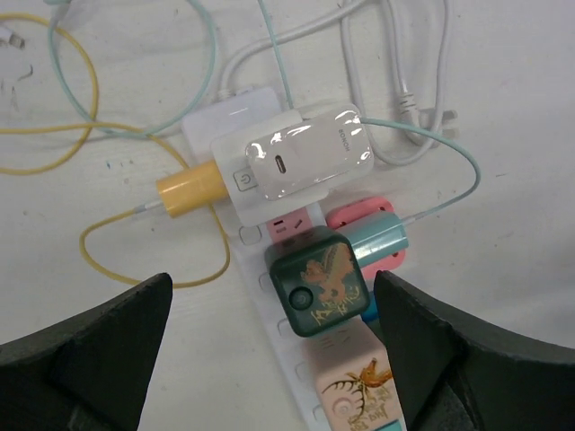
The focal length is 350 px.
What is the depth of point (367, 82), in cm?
30.2
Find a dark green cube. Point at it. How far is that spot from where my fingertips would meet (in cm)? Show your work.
Where the fingertips would meet: pixel (273, 276), depth ≈ 14.8 cm
Dark green cube: pixel (318, 282), depth ≈ 22.7 cm
Ahead = object depth - fingertip depth = 22.7 - 14.8 = 7.9 cm
Right of the fingertips ≈ 2.4 cm
Down from the fingertips ≈ 1.7 cm
Distance = √(ahead² + right² + down²) = √(7.9² + 2.4² + 1.7²) = 8.4 cm
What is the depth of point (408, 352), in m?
0.11
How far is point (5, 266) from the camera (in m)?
0.29
